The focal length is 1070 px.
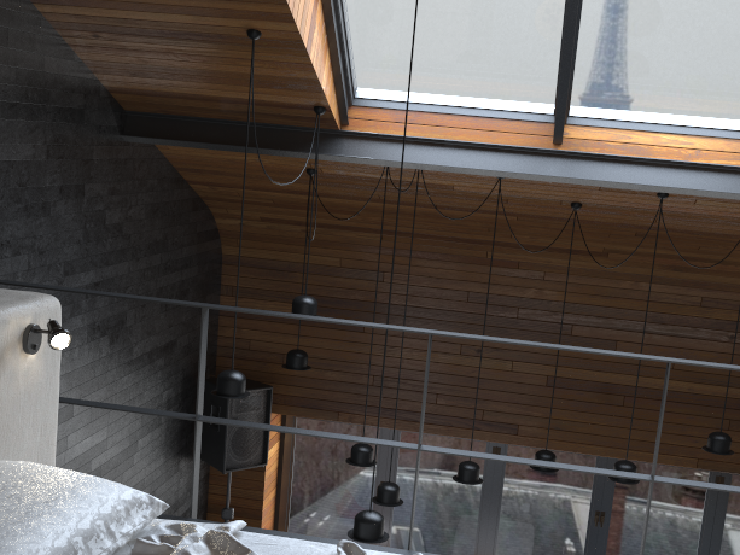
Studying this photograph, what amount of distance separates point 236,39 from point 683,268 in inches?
165

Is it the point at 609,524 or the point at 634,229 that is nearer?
the point at 634,229

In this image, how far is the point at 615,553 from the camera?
928 cm

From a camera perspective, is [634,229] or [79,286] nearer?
[79,286]

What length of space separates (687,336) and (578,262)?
108 centimetres

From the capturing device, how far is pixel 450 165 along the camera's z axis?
6.44 meters

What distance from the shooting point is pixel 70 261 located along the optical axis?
625cm

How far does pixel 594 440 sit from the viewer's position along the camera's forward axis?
344 inches

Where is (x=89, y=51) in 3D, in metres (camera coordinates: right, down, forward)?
(-1.54, -1.24, 6.02)

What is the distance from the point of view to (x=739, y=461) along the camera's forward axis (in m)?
8.54

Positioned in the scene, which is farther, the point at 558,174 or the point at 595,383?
the point at 595,383

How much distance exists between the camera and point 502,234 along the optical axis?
817 centimetres

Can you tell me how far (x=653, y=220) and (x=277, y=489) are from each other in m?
4.57

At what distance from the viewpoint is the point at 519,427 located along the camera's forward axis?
348 inches

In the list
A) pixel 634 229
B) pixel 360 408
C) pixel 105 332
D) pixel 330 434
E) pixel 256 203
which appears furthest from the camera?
pixel 360 408

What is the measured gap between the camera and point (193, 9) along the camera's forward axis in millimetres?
5341

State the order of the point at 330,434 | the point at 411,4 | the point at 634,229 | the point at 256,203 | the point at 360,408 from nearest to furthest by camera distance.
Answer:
the point at 330,434 → the point at 411,4 → the point at 634,229 → the point at 256,203 → the point at 360,408

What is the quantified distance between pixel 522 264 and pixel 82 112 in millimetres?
3769

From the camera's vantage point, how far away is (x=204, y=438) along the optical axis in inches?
347

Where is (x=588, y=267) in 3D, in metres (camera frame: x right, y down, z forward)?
(1.72, -0.08, 8.40)

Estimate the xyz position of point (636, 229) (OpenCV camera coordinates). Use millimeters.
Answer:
(1888, -335, 7581)

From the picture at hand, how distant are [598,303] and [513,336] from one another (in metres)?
0.73

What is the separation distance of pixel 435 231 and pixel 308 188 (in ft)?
3.68
